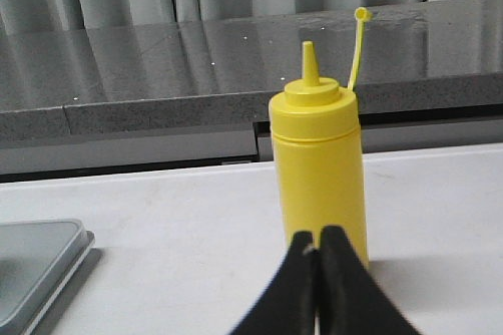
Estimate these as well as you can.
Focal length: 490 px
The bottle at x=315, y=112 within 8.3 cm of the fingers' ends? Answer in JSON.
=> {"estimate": false}
